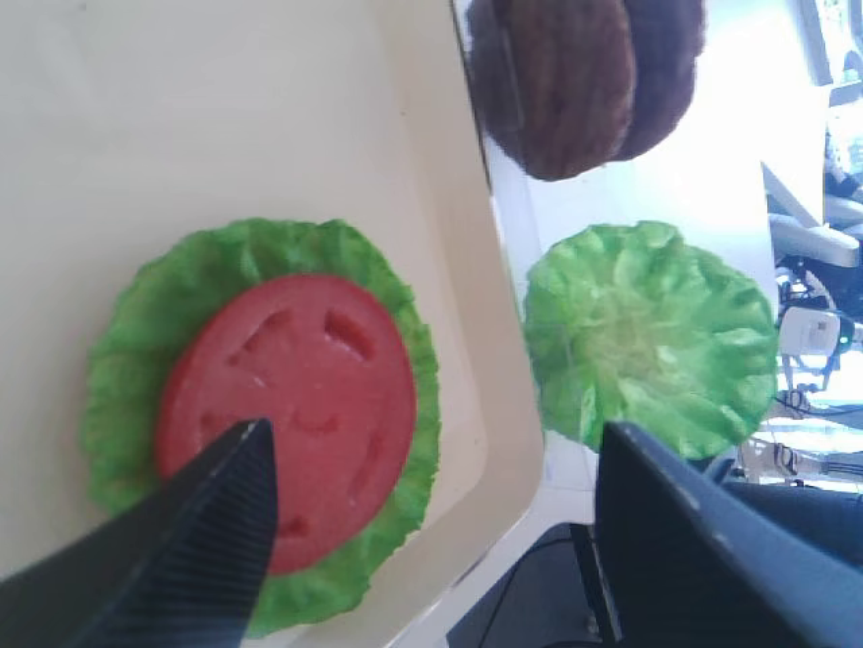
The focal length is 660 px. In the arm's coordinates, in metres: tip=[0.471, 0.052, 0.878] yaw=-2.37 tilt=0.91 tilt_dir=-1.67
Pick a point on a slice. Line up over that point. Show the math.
Slice: at (304, 351)
Going straight down, the gripper lands at: (189, 432)
Offset right in the picture ≈ 0.017 m
Offset up in the picture ≈ 0.021 m
Picture right, in the arm's axes = (cos(yaw), sin(yaw)) = (cos(-2.37), sin(-2.37)) = (-0.717, -0.697)
Picture up, in the arm's axes = (-sin(yaw), cos(yaw)) = (0.697, -0.717)
Move = offset right · picture right + offset up · picture up = 0.017 · (-0.717, -0.697) + 0.021 · (0.697, -0.717) = (0.002, -0.027) m
New position = tip + move = (0.471, 0.052) + (0.002, -0.027) = (0.473, 0.025) m
Distance to move = √(0.002² + (-0.027)²) = 0.027 m
Lined up before moving (within 0.02 m)? 0.027 ≥ 0.02, so no
